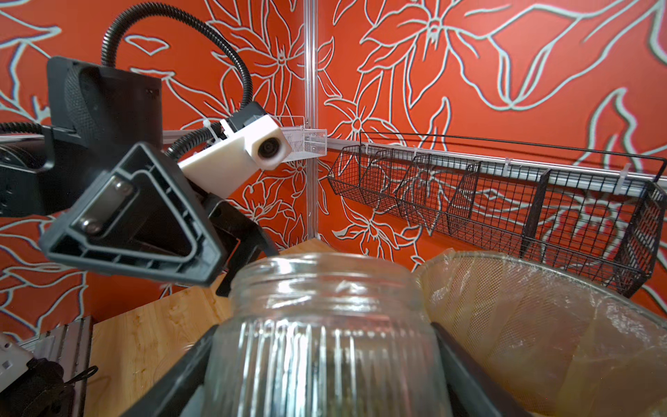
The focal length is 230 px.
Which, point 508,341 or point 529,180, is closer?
point 508,341

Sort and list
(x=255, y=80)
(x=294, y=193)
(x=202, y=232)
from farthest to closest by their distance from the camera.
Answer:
1. (x=294, y=193)
2. (x=255, y=80)
3. (x=202, y=232)

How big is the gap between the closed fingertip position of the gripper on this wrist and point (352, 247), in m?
0.82

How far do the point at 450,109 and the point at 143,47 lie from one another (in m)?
0.74

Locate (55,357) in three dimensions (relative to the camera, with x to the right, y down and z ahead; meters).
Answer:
(-0.594, 0.315, 0.510)

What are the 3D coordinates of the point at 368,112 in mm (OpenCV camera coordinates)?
(128, -260, 715)

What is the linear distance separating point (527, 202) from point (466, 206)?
11.3 cm

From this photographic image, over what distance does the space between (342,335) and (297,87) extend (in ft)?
3.01

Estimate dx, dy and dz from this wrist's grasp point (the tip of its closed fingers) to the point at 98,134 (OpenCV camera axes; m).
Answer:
(-0.179, -0.101, 0.087)

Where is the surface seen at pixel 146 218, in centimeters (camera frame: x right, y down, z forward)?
(-10.8, 0.8, 14.0)

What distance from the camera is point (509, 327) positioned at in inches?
14.68

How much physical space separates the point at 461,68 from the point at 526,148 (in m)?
0.20

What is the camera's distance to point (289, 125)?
0.88 metres

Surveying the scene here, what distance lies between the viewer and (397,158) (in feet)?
2.08

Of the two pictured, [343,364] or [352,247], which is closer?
[343,364]

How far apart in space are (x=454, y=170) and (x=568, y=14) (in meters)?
0.29

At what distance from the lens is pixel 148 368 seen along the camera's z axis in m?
0.49

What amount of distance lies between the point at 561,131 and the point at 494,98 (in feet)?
0.41

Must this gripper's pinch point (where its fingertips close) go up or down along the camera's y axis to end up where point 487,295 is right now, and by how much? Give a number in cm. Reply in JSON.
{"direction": "down", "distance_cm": 8.8}

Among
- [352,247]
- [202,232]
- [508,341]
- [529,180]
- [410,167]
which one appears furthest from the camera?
[352,247]

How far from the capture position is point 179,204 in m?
0.13

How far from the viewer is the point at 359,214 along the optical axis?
84.2 centimetres

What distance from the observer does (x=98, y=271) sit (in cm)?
12.1

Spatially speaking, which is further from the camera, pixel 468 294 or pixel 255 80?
pixel 255 80

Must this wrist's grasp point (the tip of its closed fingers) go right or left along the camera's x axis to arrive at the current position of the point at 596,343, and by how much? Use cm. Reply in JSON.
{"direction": "right", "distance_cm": 32.9}

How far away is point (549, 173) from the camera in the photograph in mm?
398

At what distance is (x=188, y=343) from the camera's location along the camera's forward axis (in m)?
0.55
